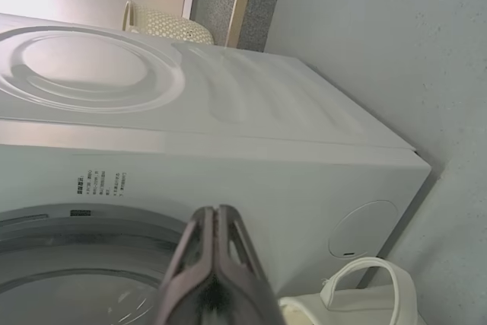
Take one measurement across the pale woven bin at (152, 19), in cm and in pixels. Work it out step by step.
True span: about 22.7 cm
Edges: (124, 15), (206, 28)
Apparent span = sqrt((206 - 124)^2 + (28 - 15)^2) = 83 px
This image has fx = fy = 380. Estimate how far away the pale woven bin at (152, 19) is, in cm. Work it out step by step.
Distance = focal length * true span / apparent span = 380 * 22.7 / 83 = 103.9 cm
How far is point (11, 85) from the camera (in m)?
0.40
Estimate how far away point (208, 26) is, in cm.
112.8
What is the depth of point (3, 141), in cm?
34.4
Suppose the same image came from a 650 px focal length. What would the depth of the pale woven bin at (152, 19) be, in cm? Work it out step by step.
Distance = focal length * true span / apparent span = 650 * 22.7 / 83 = 177.8 cm
